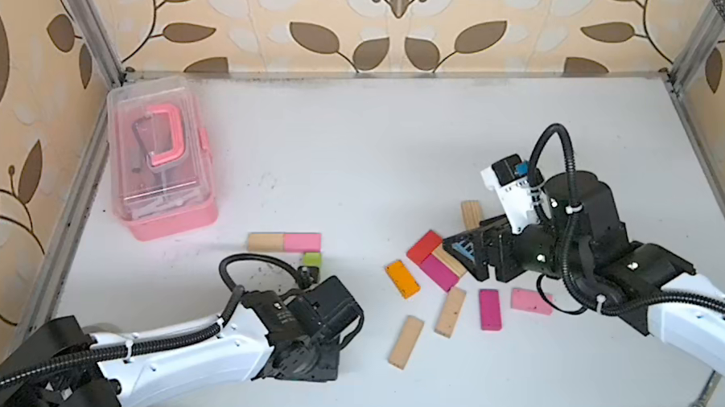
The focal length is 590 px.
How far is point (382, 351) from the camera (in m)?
0.872
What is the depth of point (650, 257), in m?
0.604
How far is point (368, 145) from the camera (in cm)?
88.6
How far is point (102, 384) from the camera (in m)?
0.446
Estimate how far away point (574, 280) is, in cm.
62.5
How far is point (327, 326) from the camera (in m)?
0.689
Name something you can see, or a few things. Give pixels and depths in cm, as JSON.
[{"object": "orange block", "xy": [407, 286], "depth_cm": 93.2}, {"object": "natural wood block", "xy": [410, 329], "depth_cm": 89.0}, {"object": "natural wood block upright", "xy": [453, 302], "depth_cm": 91.7}, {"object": "pink plastic storage box", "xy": [161, 150], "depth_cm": 96.0}, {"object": "red block", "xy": [418, 251], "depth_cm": 96.8}]
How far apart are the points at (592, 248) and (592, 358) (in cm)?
33.6
